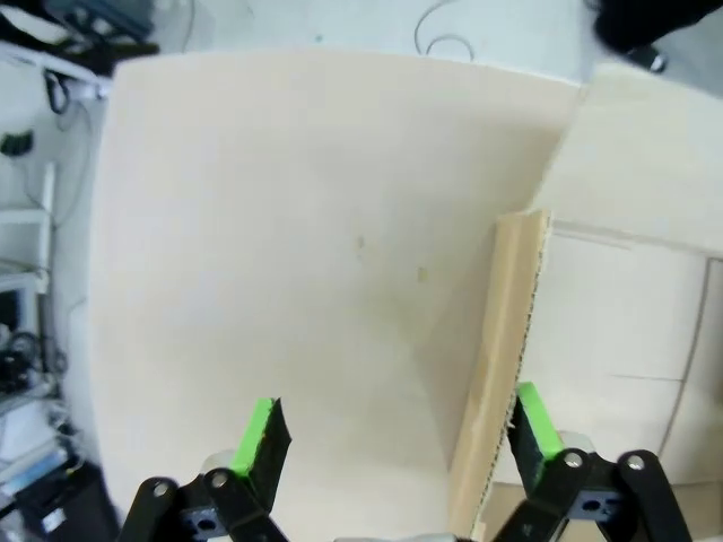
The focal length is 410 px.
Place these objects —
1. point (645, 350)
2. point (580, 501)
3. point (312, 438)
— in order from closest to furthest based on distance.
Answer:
point (580, 501), point (645, 350), point (312, 438)

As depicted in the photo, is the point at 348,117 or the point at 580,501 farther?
the point at 348,117

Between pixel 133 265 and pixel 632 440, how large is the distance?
0.47 m

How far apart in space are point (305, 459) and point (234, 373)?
0.11 metres

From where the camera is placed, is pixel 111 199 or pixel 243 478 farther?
pixel 111 199

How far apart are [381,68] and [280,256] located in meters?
0.19

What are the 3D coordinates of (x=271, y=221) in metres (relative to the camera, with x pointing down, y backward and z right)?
(-0.050, -0.343, -0.069)

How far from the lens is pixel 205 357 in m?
0.36

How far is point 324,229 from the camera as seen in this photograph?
342mm

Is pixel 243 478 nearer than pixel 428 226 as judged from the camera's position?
Yes

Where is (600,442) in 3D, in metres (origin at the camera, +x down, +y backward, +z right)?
(0.132, -0.272, 0.201)

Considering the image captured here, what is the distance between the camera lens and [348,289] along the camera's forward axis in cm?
34.7

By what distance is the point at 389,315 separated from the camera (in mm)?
348

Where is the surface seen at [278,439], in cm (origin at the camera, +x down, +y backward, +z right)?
(5.2, -12.5, -2.4)

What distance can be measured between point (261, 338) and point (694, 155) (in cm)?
41.3

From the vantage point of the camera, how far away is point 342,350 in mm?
353

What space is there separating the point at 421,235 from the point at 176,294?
0.738 ft

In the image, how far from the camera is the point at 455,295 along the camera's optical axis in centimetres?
34.4

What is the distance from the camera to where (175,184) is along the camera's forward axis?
34.2cm

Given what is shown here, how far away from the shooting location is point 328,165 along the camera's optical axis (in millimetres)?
336

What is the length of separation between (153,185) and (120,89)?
4.41 inches

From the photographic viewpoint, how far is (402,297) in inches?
13.60

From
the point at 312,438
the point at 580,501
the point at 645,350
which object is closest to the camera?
the point at 580,501
